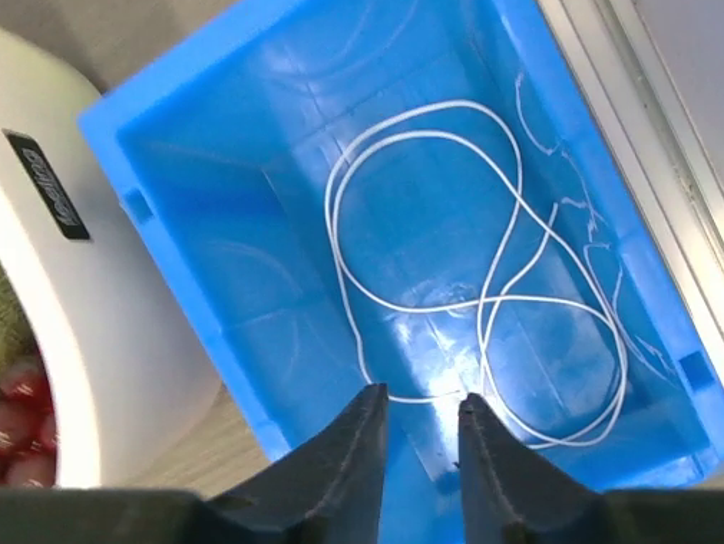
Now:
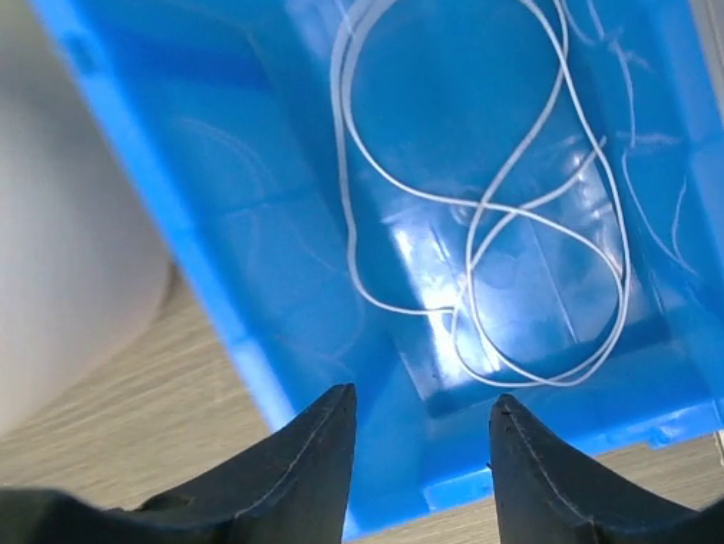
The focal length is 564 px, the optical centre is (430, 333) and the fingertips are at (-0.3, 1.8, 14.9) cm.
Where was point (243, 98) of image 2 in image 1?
[263, 221]
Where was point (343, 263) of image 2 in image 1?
[354, 359]
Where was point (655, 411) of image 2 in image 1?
[652, 464]
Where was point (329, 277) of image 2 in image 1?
[341, 372]
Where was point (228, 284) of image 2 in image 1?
[255, 378]
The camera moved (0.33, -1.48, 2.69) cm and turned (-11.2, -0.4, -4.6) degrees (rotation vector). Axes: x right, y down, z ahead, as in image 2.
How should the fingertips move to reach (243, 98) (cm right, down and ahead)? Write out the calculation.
In image 1: (263, 221)
Lens distortion: small
Corrected for the turn = (263, 221) rotated by (11.2, 0.4, 4.6) degrees = (272, 87)
Shift in x = 272 - 243 = 29 px
Pixels from centre = 272 - 430 = -158 px
Depth = (focal length * move right - pixels from centre * move ahead) / shift = (564 * 0.33 - (-158) * 2.69) / 29 = (186.12 - (-425.02)) / 29 = 611.14 / 29 = 21.1 cm
Right of the camera: about -7.1 cm
Down from the camera: about -8.9 cm
Offset = (right, down, depth) - fingertips = (-7.1, -8.9, 21.1) - (-0.3, 1.8, 14.9) = (-6.8, -10.7, 6.2) cm
Between the fingers? no
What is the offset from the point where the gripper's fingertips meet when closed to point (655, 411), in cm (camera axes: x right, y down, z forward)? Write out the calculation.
In image 1: (652, 464)
Lens distortion: small
Corrected for the turn = (652, 464) rotated by (11.2, 0.4, 4.6) degrees = (644, 369)
Shift in y = 369 - 411 = -42 px
Pixels from centre = 369 - 333 = 36 px
Depth = (focal length * move down - pixels from centre * move ahead) / shift = (564 * (-1.48) - 36 * 2.69) / (-42) = (-834.72 - 96.84) / (-42) = -931.56 / (-42) = 22.2 cm
Right of the camera = (x - centre x) * depth / focal length = (655 - 430) * 22.2 / 564 = 8.9 cm
Down from the camera = (y - centre y) * depth / focal length = (411 - 333) * 22.2 / 564 = 3.1 cm
Offset = (right, down, depth) - fingertips = (8.9, 3.1, 22.2) - (-0.3, 1.8, 14.9) = (9.2, 1.3, 7.3) cm
Between the fingers? no
